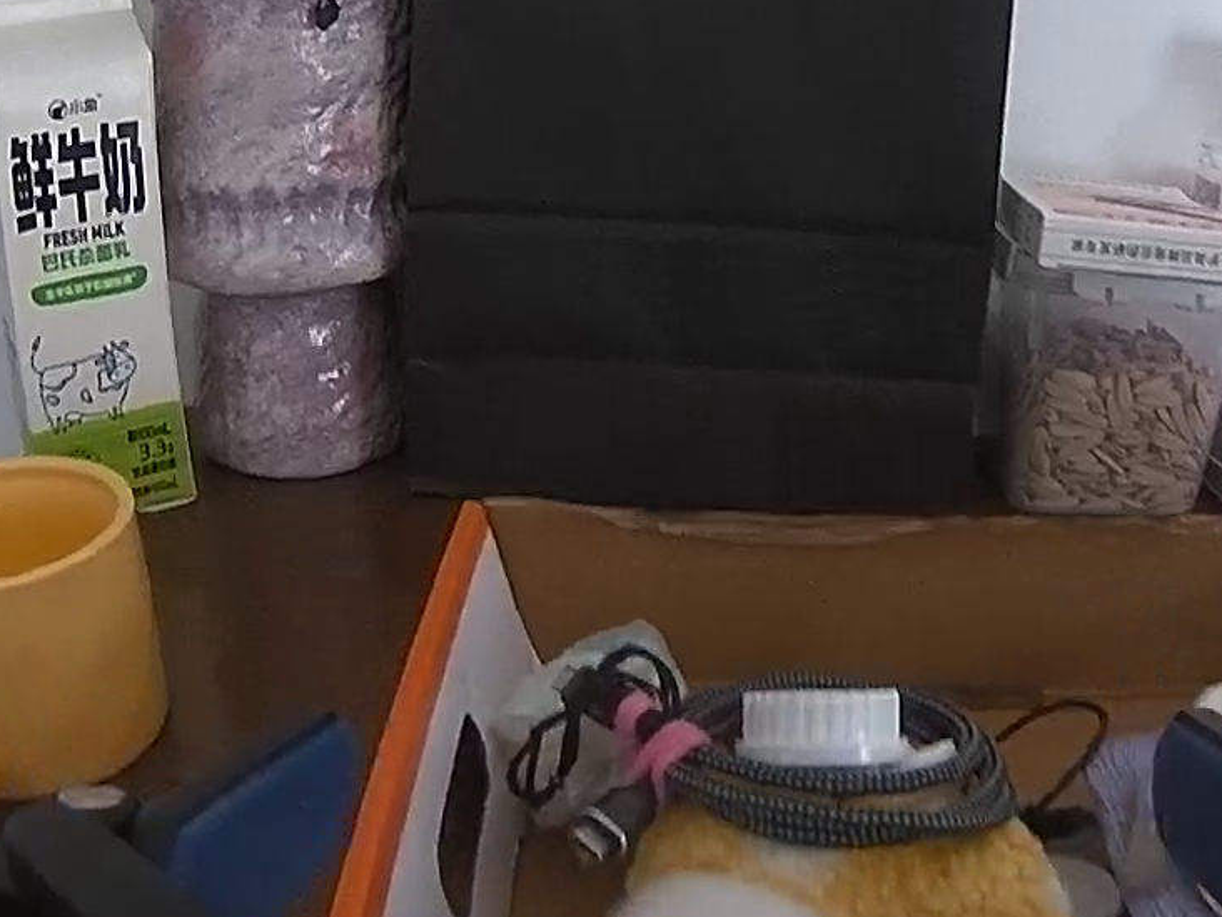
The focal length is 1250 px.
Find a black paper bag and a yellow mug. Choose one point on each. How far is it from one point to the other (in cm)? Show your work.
Black paper bag: pixel (717, 101), depth ≈ 50.4 cm
Yellow mug: pixel (7, 635), depth ≈ 30.0 cm
Offset across the image ≈ 27.1 cm
Depth offset = 50.4 - 30.0 = 20.4 cm
Distance = √(offset across the image² + depth offset²) = √(27.1² + 20.4²) = 33.9 cm
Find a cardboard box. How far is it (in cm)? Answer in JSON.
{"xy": [942, 553], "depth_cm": 39.3}
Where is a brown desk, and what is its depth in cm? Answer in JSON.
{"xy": [264, 567], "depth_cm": 47.4}
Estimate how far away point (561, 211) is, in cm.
51.8
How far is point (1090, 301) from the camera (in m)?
0.524
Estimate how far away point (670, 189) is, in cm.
51.6
